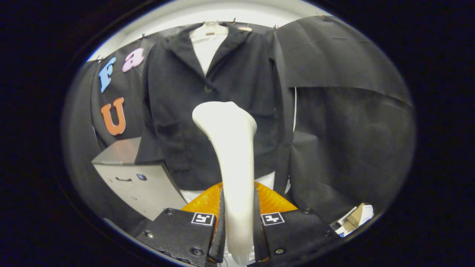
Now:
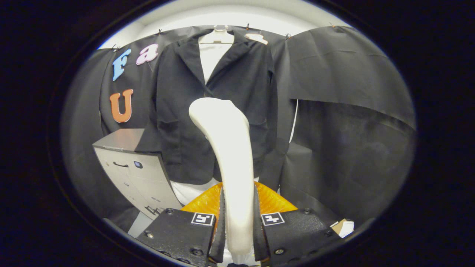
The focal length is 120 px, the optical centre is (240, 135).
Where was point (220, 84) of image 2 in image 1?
[221, 74]
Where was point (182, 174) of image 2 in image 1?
[191, 181]
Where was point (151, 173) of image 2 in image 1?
[158, 184]
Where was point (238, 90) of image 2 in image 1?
[241, 80]
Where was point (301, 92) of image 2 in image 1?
[298, 80]
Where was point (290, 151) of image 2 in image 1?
[295, 140]
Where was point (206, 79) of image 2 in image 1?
[205, 70]
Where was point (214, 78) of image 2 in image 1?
[214, 68]
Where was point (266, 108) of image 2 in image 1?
[273, 97]
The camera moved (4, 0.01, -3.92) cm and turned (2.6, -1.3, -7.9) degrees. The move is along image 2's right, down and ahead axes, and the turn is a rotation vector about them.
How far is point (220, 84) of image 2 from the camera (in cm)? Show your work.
Same point in image 1: (221, 74)
Lens distortion: too large to triangulate
Estimated depth ≈ 32.4 cm
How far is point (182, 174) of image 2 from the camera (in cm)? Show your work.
Same point in image 1: (191, 181)
Lens distortion: too large to triangulate
Estimated depth ≈ 35.0 cm
